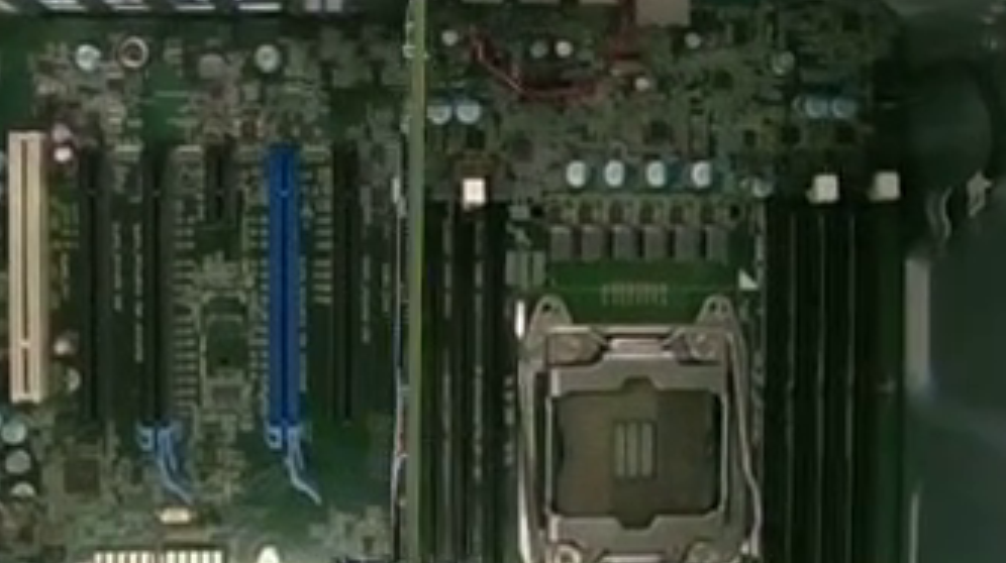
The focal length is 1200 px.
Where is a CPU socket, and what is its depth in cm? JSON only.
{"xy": [640, 488], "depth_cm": 39.6}
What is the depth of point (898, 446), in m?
0.400
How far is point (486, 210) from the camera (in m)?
0.388
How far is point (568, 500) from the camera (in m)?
0.395
